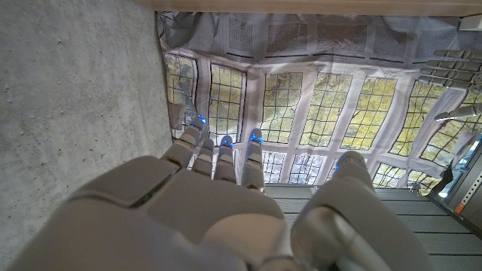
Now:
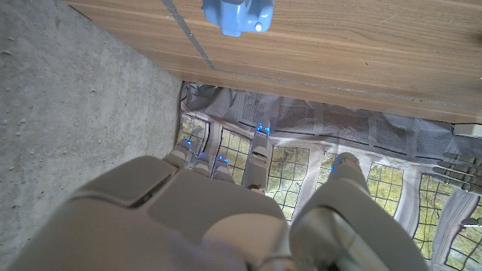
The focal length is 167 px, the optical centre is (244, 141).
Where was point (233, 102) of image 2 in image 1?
[216, 30]
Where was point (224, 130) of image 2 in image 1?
[213, 65]
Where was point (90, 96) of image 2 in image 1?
[60, 49]
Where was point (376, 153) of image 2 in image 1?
[372, 66]
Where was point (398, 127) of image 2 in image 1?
[399, 31]
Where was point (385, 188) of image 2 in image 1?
[376, 100]
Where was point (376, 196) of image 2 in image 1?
[366, 109]
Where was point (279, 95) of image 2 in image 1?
[268, 13]
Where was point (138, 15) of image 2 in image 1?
out of view
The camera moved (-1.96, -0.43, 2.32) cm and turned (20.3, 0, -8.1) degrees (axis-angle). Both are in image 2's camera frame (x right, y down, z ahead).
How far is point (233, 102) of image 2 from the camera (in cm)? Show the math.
Same point in image 1: (216, 30)
Lens distortion: small, but non-square pixels can throw off triangulation
Depth by eye ~ 81.7 cm
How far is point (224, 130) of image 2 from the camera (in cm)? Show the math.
Same point in image 1: (213, 65)
Lens distortion: small, but non-square pixels can throw off triangulation
Depth by eye ~ 78.7 cm
